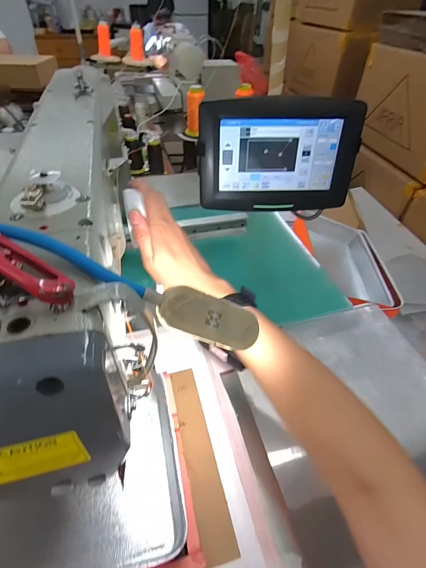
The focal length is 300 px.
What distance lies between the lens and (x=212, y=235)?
1.992ft

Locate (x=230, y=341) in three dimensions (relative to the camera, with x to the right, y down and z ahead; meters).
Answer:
(0.012, 0.040, 0.215)

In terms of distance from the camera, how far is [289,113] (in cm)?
37.5

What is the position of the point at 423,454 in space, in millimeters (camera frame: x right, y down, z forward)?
(247, 200, 357)

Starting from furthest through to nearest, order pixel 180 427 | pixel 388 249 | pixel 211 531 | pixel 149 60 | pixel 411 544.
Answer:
1. pixel 149 60
2. pixel 388 249
3. pixel 180 427
4. pixel 211 531
5. pixel 411 544

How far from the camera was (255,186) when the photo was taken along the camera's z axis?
0.419 m

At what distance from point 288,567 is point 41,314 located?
31.2 cm

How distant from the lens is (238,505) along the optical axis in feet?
1.025

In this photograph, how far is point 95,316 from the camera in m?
0.172

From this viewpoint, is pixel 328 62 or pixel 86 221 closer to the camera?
pixel 86 221

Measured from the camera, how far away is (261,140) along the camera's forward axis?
390 mm

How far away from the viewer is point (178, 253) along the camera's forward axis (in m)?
0.342

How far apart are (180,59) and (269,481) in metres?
1.630

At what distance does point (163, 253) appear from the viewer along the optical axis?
1.102 feet

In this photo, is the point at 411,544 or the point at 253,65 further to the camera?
the point at 253,65

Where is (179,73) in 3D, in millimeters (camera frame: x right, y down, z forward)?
(-155, -985, 1425)

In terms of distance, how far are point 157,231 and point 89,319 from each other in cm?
18.6

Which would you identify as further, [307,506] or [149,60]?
[149,60]

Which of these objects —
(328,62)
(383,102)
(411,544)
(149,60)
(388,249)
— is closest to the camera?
(411,544)

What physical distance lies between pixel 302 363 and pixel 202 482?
0.584ft

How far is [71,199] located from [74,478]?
0.211 metres

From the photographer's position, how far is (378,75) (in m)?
1.283

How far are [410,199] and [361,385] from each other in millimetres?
1063
